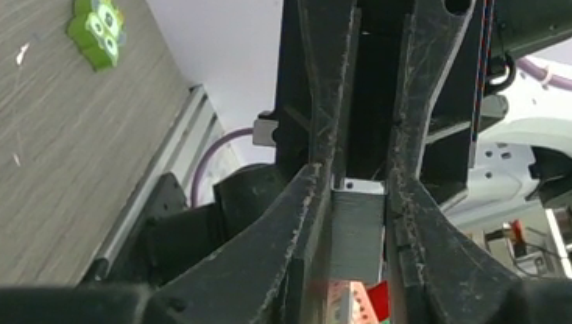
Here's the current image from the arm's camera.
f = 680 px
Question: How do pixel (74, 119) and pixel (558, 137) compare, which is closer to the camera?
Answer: Pixel (558, 137).

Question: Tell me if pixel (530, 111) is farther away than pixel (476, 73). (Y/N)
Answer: Y.

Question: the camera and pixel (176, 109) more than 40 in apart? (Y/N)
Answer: N.

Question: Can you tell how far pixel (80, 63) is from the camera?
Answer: Approx. 23.3 in.

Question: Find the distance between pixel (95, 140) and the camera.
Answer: Approx. 22.9 in.

